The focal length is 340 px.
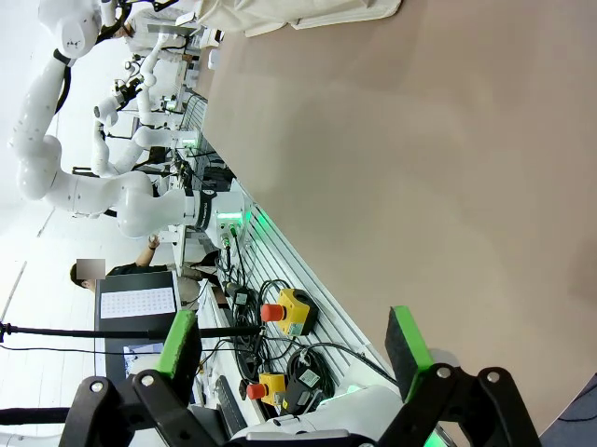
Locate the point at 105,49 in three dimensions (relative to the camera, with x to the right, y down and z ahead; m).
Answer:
(-2.591, -2.406, 3.530)

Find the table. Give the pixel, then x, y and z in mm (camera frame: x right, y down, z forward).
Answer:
(449, 169), at (120, -49, 252)

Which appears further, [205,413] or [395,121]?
[205,413]

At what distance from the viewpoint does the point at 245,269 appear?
1032 millimetres

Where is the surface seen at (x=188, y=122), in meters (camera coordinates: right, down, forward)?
(-0.879, -0.851, 2.487)

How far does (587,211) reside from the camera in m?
0.15

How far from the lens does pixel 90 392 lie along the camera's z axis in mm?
85

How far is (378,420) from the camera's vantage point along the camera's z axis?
0.42m

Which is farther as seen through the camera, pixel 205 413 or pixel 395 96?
pixel 205 413

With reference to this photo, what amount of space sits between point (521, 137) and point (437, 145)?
80 millimetres

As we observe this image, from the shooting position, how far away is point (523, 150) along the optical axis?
0.19m

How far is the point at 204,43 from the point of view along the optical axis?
2.09m

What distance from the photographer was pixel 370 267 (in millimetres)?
331

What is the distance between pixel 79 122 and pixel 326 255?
15.693ft

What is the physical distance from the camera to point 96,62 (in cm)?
354.3

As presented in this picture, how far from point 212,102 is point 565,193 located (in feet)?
3.44

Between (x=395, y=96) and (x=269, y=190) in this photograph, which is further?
(x=269, y=190)

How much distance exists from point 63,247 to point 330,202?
482.1 centimetres
